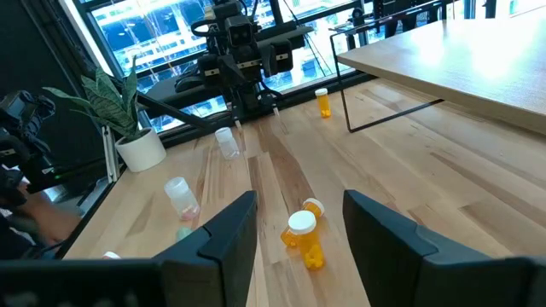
- estimated depth of the spot at pixel column 482, row 109 (inches): 7.8
- estimated depth of the spot at pixel column 222, row 142 (inches): 22.1
- the spot at pixel column 335, row 140 camera depth (inches): 20.6
